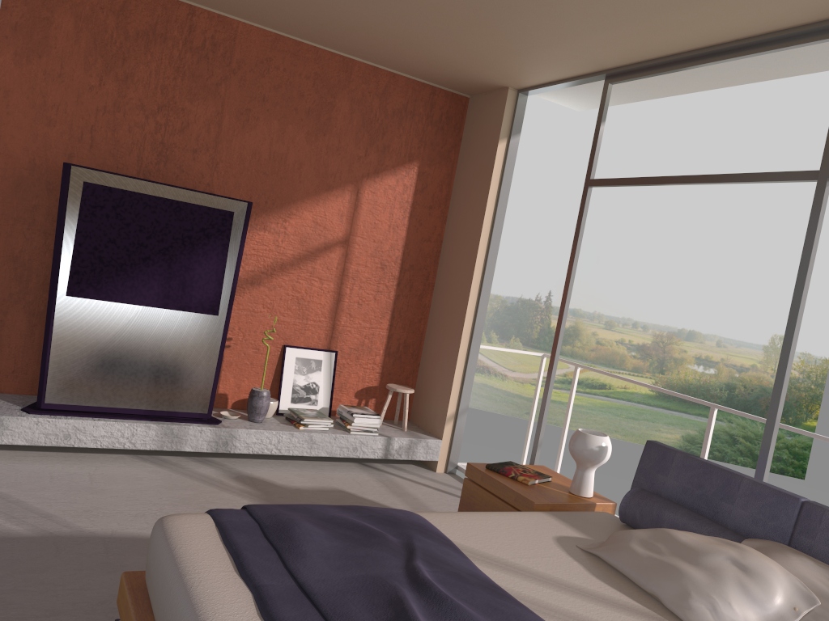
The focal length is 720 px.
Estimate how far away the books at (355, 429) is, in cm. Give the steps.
Edges: (334, 424), (377, 435)
Actual size ≈ 35.5 cm
Size in pixels = √((377 − 334)² + (435 − 424)²) = 44 px
Depth = focal length × actual size ÷ size in pixels = 720 × 35.5 ÷ 44 = 580.9 cm
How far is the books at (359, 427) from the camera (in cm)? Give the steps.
Edges: (335, 420), (377, 429)
Actual size ≈ 34.5 cm
Size in pixels = √((377 − 335)² + (429 − 420)²) = 43 px
Depth = focal length × actual size ÷ size in pixels = 720 × 34.5 ÷ 43 = 577.7 cm
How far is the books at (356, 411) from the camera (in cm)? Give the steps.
Edges: (337, 408), (380, 415)
Actual size ≈ 34.3 cm
Size in pixels = √((380 − 337)² + (415 − 408)²) = 44 px
Depth = focal length × actual size ÷ size in pixels = 720 × 34.3 ÷ 44 = 561.3 cm
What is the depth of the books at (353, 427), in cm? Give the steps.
Edges: (334, 420), (377, 433)
Actual size ≈ 35.3 cm
Size in pixels = √((377 − 334)² + (433 − 420)²) = 45 px
Depth = focal length × actual size ÷ size in pixels = 720 × 35.3 ÷ 45 = 564.8 cm
